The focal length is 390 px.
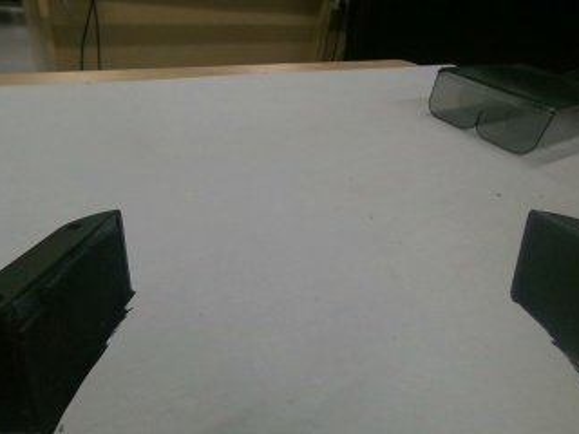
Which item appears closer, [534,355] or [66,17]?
[534,355]

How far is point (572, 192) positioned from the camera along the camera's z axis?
0.331m

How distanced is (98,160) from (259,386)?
0.185 metres

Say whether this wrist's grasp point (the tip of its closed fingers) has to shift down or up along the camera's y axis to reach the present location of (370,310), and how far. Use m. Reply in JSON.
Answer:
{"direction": "down", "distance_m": 0.041}

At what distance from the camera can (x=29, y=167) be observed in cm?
23.2

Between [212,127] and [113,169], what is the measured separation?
0.101m

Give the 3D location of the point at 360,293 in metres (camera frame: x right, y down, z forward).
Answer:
(0.035, 0.037, 0.192)

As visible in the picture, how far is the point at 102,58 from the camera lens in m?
1.417

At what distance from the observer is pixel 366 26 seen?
60.95 inches

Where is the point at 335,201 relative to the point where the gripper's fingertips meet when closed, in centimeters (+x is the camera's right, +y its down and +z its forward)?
(2.3, -1.2, 14.7)

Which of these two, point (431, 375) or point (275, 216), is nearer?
point (431, 375)

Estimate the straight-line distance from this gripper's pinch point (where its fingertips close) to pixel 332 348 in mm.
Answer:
74

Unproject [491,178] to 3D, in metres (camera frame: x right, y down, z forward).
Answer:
(0.165, -0.032, 0.326)

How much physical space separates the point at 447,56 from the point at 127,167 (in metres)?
1.275

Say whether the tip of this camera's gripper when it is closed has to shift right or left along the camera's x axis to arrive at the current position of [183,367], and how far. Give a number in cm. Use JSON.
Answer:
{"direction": "left", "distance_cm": 4.6}

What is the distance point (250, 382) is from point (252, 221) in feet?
0.328

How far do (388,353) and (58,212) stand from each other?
0.178m

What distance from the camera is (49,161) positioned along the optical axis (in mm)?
240

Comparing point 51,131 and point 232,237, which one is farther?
point 51,131

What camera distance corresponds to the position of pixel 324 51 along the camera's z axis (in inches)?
75.58

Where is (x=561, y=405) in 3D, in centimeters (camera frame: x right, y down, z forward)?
(10.9, 7.6, 15.9)

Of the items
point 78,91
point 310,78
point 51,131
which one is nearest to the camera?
point 51,131

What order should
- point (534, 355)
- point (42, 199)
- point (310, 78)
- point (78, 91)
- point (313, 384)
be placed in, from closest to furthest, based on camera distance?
point (313, 384) < point (534, 355) < point (42, 199) < point (78, 91) < point (310, 78)

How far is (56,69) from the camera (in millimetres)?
1345

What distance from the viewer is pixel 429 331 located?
180 millimetres

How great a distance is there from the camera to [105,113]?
313 mm

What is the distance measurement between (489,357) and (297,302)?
87 millimetres
